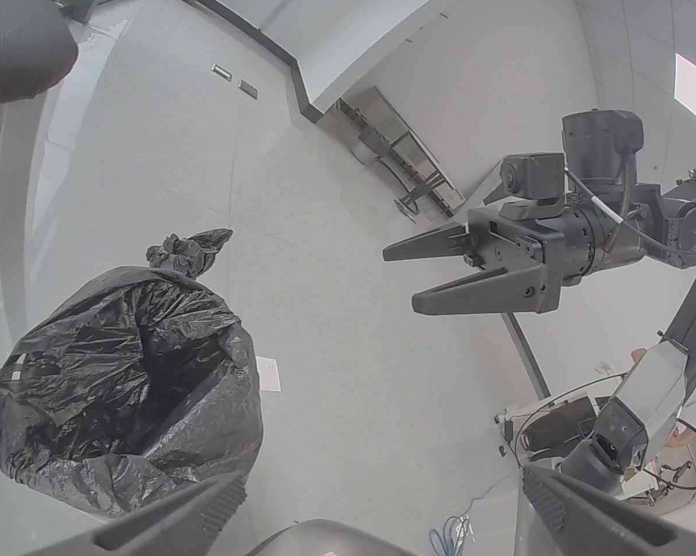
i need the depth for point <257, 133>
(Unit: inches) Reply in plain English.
That's 50.2in.
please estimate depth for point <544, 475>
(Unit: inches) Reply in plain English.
The depth is 2.6in.
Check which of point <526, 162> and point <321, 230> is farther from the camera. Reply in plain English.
Point <321, 230>, it's more distant.
